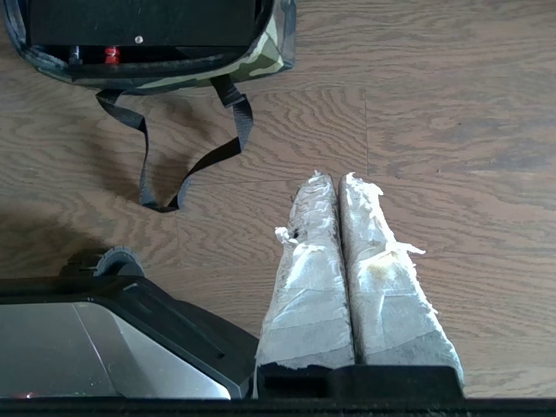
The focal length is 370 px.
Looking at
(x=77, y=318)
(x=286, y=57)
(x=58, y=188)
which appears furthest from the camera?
(x=58, y=188)

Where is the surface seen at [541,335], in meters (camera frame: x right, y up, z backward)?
(0.404, -0.195, -0.541)

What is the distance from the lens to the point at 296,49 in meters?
0.54

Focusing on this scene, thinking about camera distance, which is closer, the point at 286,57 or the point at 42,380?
the point at 42,380

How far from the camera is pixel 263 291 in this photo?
588 millimetres

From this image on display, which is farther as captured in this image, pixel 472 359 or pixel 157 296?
pixel 472 359

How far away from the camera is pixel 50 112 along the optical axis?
0.60m

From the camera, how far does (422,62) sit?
1.698ft

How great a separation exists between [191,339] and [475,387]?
464 mm

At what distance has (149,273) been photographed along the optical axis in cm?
61.3

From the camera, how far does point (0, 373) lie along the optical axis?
37.3cm

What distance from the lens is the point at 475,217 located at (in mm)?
531

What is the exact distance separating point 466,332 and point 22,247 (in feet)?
2.38

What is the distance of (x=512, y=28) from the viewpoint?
0.49 meters

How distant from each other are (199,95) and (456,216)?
1.387 ft

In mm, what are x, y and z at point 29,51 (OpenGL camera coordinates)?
(-277, 176, -435)

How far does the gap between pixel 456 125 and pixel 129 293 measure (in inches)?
18.60

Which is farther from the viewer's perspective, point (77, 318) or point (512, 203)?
point (512, 203)

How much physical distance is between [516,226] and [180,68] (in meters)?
0.50

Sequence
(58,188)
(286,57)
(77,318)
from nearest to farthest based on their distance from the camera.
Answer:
(77,318)
(286,57)
(58,188)

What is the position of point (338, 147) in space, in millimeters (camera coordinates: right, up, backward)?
(90, 90, -548)

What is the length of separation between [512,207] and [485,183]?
0.175 feet

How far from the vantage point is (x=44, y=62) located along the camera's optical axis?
0.44 metres
